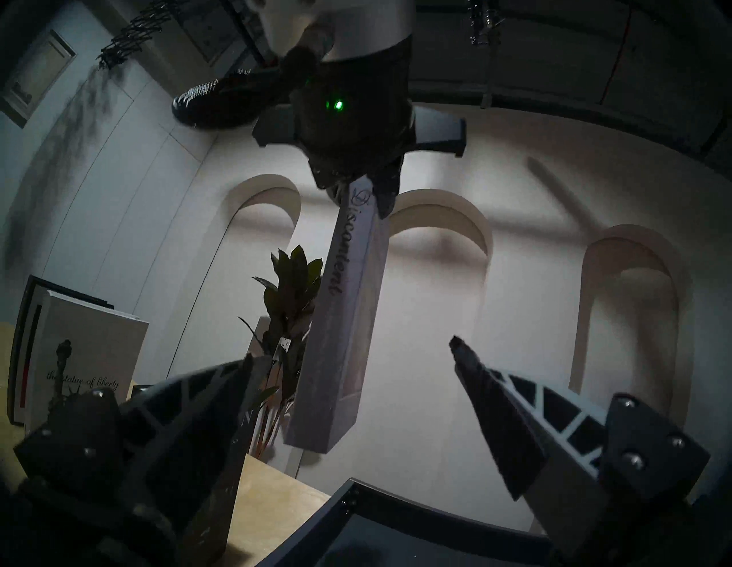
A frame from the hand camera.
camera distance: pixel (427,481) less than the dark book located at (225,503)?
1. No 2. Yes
1
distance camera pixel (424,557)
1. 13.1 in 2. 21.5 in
1
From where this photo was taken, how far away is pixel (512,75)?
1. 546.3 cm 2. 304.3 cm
2
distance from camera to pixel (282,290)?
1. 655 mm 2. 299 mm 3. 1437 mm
3
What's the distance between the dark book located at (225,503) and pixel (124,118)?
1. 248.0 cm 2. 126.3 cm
1
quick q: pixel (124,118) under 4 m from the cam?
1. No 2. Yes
2
